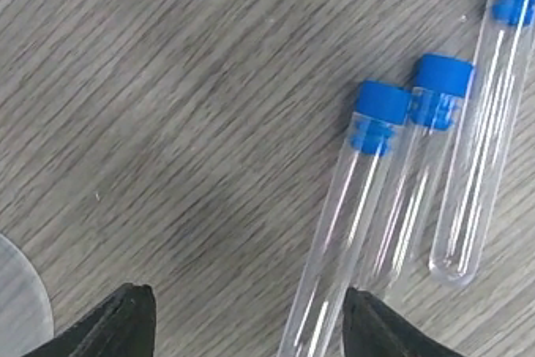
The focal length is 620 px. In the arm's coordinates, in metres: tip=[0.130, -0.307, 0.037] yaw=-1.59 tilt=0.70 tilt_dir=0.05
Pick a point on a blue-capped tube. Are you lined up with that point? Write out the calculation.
Blue-capped tube: at (379, 114)
Spot straight below the gripper: (252, 278)
Error right in the picture: about 0.033 m
Error up in the picture: about 0.045 m
Picture right, in the arm's axes = (cos(yaw), sin(yaw)) = (cos(-1.59), sin(-1.59)) = (-0.019, -1.000)
Picture up, in the arm's axes = (-sin(yaw), cos(yaw)) = (1.000, -0.019)
Move = error right * picture right + error up * picture up = 0.033 * (-0.019, -1.000) + 0.045 * (1.000, -0.019) = (0.044, -0.034) m
Goal = tip + move = (0.130, -0.307) + (0.044, -0.034) = (0.174, -0.341) m
Distance to move = sqrt(0.044^2 + (-0.034)^2) = 0.056 m
Lined up (within 0.02 m)? 0.056 >= 0.02, so no
